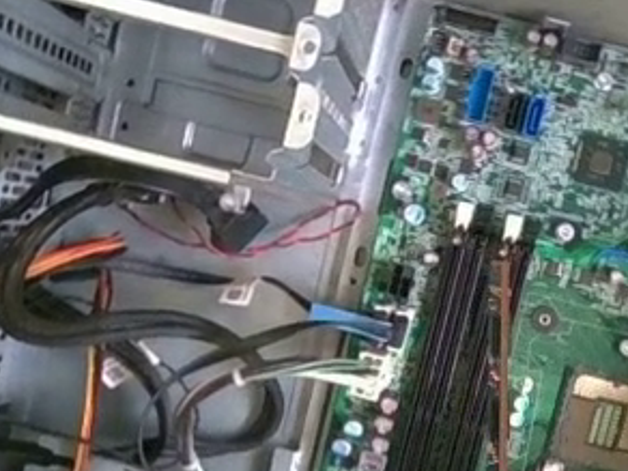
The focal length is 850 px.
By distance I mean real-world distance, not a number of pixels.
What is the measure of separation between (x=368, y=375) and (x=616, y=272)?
0.370 feet

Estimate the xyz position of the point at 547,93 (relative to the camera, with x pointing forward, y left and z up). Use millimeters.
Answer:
(359, -99, 60)

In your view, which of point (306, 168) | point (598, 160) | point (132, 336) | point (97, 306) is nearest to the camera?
point (306, 168)

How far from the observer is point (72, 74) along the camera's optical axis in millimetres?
365

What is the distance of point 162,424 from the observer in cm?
35.6

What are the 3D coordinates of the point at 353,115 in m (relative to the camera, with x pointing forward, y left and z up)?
(0.367, -0.017, 0.050)

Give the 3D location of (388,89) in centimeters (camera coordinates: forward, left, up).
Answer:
(37.7, -3.3, 6.3)

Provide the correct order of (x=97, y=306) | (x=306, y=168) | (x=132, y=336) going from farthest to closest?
1. (x=97, y=306)
2. (x=132, y=336)
3. (x=306, y=168)

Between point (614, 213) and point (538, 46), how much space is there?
0.254 feet

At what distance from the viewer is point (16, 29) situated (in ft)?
1.044

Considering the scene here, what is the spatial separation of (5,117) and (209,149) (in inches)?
5.74

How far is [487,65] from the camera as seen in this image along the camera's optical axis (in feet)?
1.184

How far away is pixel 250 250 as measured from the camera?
14.83 inches

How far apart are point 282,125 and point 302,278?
6.8 cm

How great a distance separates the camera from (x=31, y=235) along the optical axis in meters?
0.278

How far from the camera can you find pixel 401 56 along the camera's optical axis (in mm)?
376

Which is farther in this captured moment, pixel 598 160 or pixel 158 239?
pixel 158 239

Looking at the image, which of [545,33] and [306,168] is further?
[545,33]

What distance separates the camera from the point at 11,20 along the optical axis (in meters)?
0.314

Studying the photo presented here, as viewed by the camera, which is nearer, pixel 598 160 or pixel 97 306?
pixel 598 160

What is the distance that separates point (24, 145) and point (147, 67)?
2.48 inches

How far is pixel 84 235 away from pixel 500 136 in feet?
0.612

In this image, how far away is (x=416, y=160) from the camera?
1.199 feet
